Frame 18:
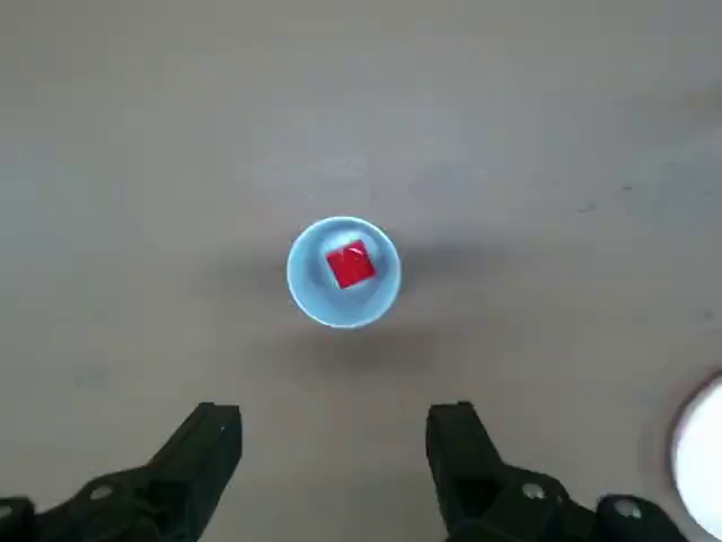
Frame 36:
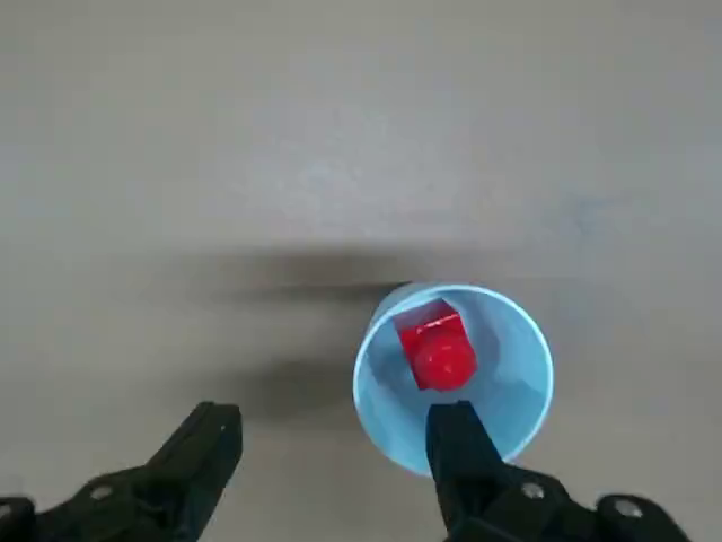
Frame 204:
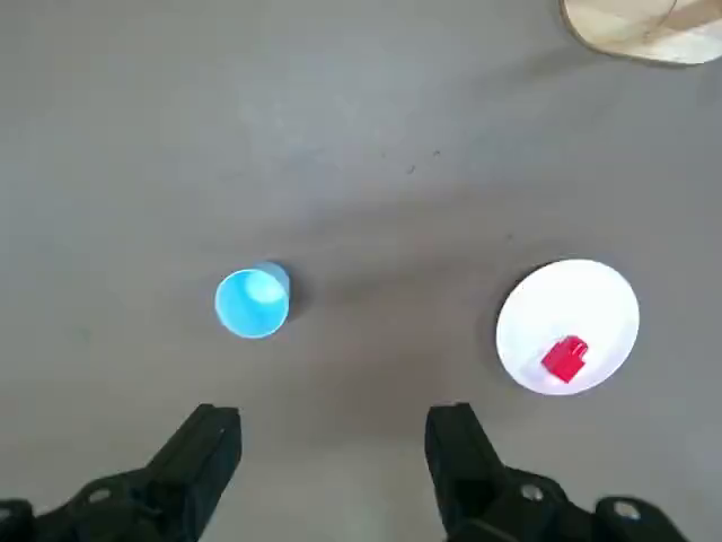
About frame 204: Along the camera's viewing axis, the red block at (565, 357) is 56 cm out.
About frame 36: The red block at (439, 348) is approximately 3 cm in width.
